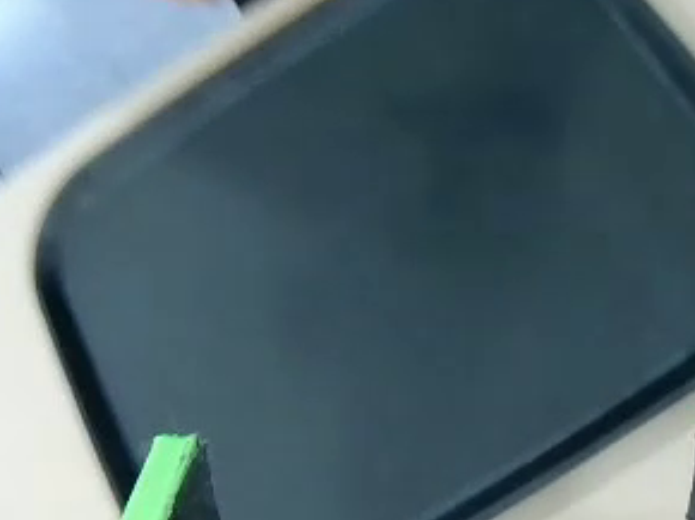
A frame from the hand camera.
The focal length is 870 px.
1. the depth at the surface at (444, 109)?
41.5 cm
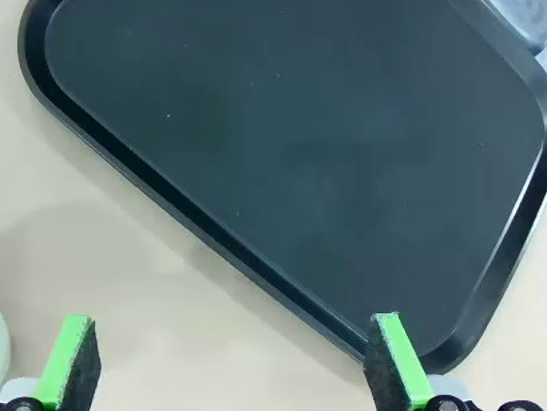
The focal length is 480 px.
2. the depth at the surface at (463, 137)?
31.2 cm
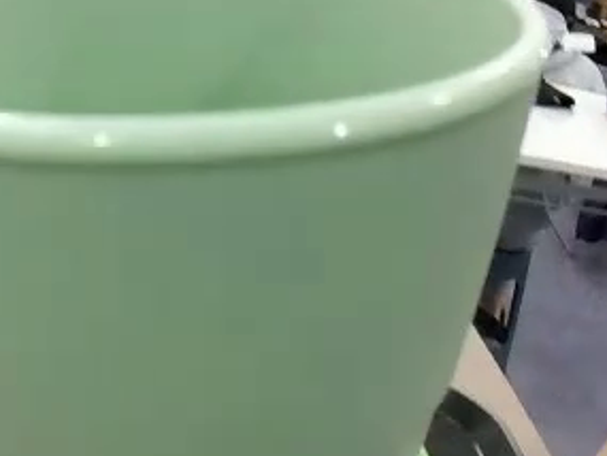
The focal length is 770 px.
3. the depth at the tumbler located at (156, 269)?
5.3 cm
